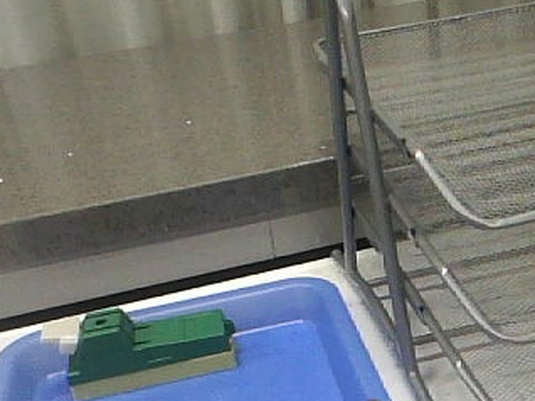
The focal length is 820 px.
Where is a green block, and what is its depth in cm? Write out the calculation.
Location: (123, 356)
Edges: (70, 358), (232, 329)
Size in pixels = √((232 − 70)² + (358 − 329)²) = 165 px
True size ≈ 11.4 cm
Depth = focal length × true size ÷ size in pixels = 820 × 11.4 ÷ 165 = 56.7 cm
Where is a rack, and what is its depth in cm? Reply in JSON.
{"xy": [497, 125], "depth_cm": 55.9}
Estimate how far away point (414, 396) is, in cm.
56.0
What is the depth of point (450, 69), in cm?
68.0
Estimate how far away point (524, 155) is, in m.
0.51
